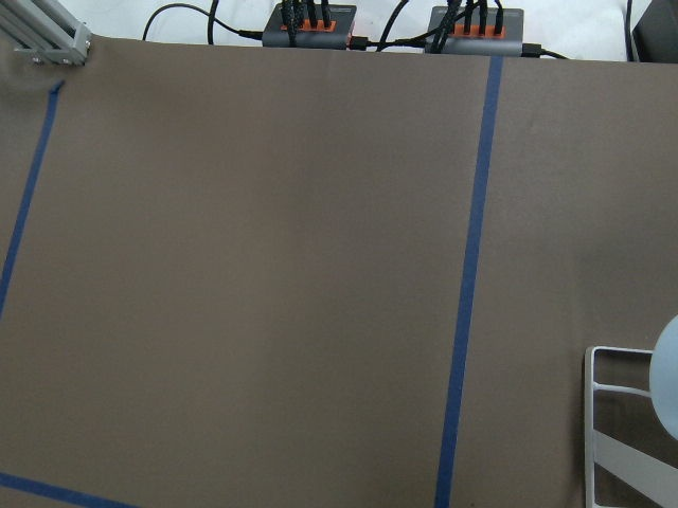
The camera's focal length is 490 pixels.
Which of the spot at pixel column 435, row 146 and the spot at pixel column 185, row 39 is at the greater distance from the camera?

The farther one is the spot at pixel column 185, row 39.

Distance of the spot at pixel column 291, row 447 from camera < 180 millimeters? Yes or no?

no

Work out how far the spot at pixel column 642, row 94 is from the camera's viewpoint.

Approximately 374 millimeters.

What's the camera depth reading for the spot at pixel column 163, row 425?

Close to 386 millimeters.

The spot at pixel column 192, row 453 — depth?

I'd estimate 378 millimeters.

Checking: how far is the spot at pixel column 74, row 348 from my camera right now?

I'd estimate 412 millimeters.

